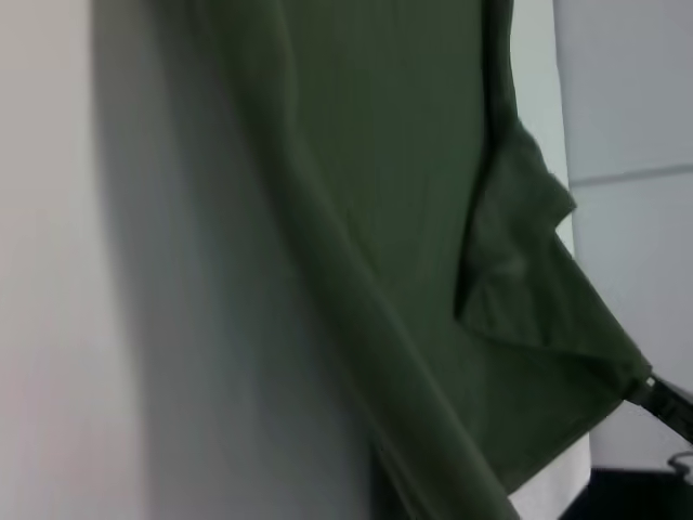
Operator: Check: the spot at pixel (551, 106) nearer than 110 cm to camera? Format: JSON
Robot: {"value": true}
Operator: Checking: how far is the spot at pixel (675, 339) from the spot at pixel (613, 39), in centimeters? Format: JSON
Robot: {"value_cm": 40.8}
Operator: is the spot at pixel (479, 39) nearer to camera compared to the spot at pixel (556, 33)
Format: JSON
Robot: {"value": true}
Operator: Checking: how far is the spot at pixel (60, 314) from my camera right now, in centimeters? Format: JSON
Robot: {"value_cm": 20.3}
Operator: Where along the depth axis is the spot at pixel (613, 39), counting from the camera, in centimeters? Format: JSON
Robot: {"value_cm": 90.3}
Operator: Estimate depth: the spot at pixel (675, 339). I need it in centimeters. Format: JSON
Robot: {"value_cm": 84.0}
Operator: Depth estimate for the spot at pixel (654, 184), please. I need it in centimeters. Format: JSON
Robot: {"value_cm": 86.1}
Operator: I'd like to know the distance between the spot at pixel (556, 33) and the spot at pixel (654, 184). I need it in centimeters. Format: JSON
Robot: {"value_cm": 25.9}
